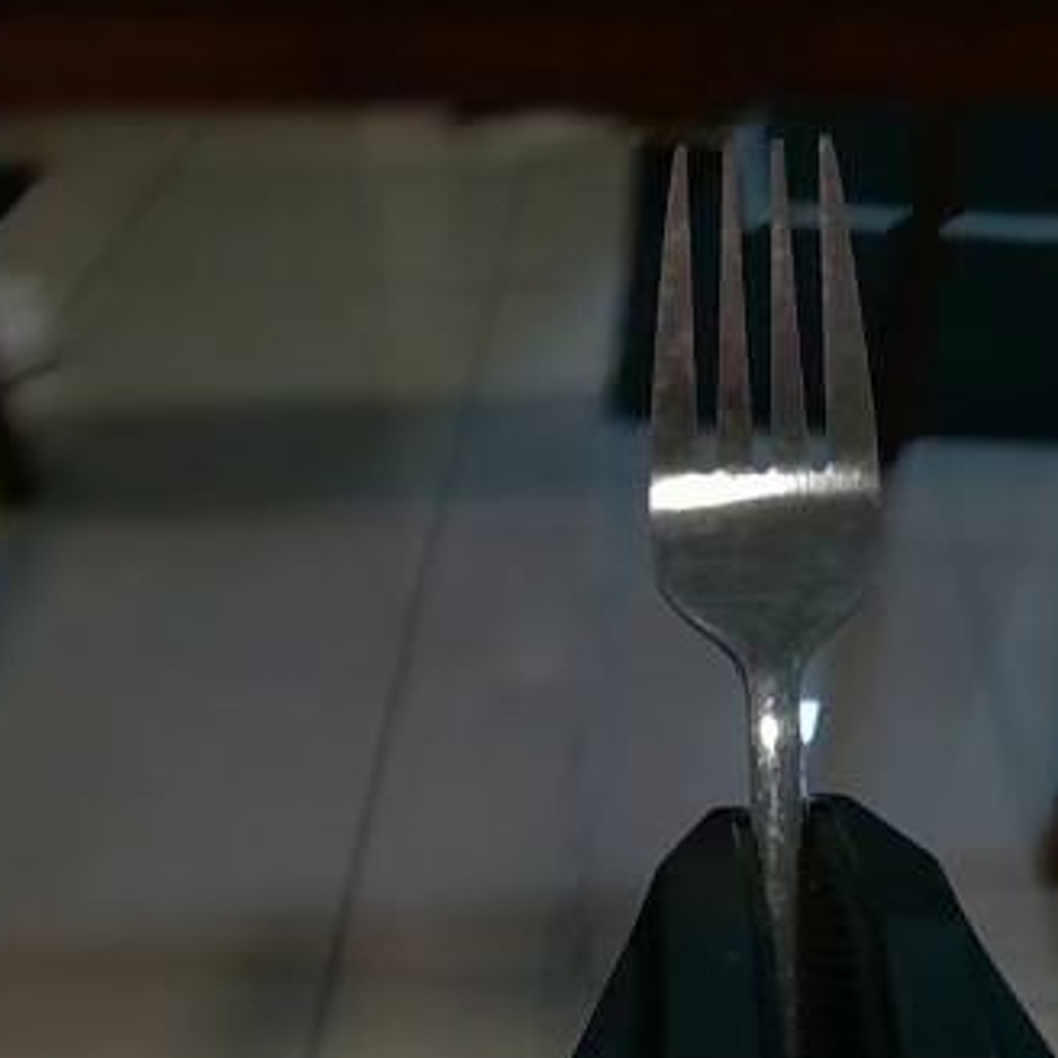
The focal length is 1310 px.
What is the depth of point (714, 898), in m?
0.09
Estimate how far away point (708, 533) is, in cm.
12.2
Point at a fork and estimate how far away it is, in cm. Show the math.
Pixel: (762, 517)
Endpoints: (659, 583), (866, 583)
Size in pixels = 866 − 659 = 207 px
True size ≈ 1.9 cm
Depth = focal length × true size / size in pixels = 1310 × 1.9 / 207 = 12.0 cm
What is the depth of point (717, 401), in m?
0.13
